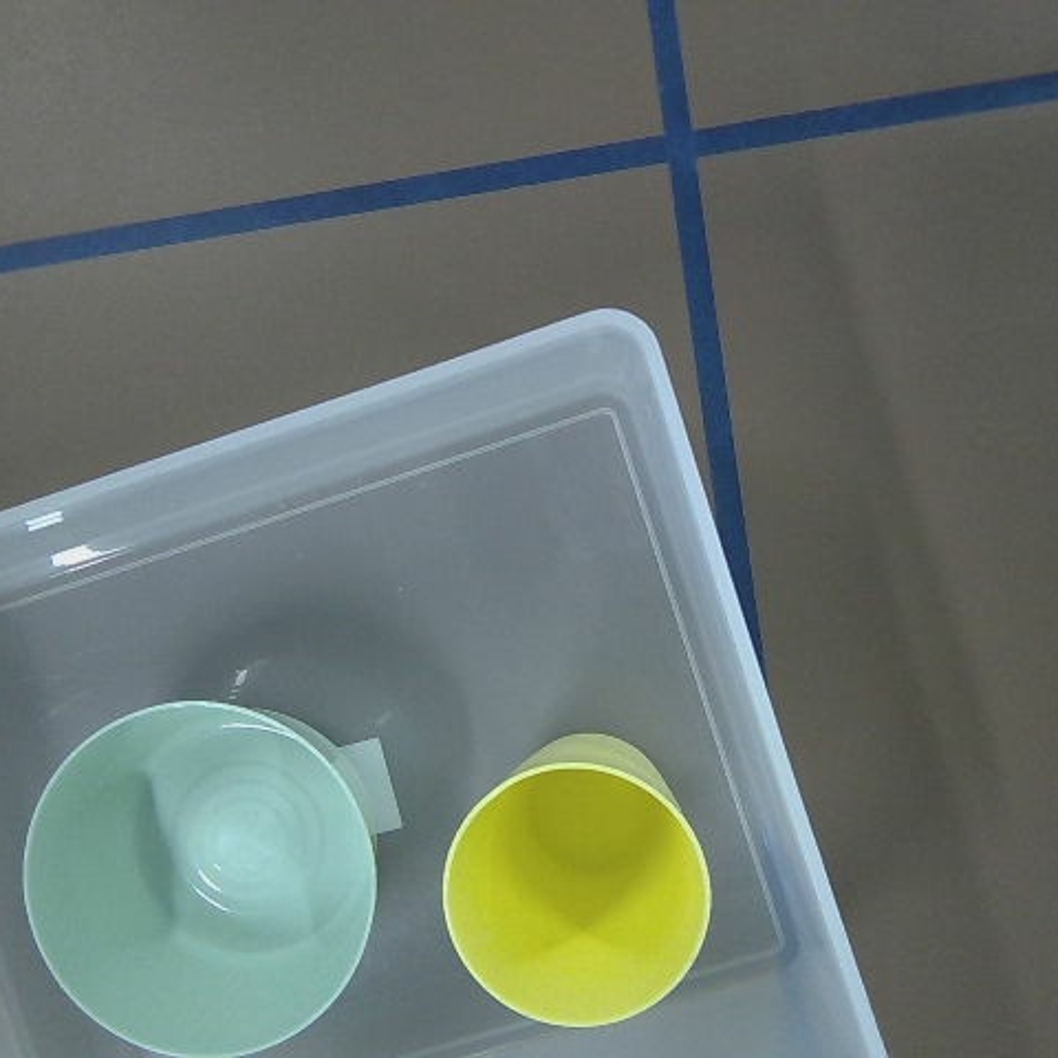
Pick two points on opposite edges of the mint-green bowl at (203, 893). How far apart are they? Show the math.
Actual span ≈ 11.7 cm
Edge pixels: (23, 879), (375, 879)
Apparent span = 375 − 23 = 352 px
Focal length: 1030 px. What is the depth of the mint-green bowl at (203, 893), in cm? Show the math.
Distance from the camera = focal length × actual span ÷ apparent span = 1030 × 11.7 ÷ 352 = 34.2 cm
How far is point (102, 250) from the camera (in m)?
0.379
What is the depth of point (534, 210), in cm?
37.1
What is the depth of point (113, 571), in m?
0.382
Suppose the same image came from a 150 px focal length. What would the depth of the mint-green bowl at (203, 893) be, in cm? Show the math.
Distance from the camera = focal length × actual span ÷ apparent span = 150 × 11.7 ÷ 352 = 5.0 cm
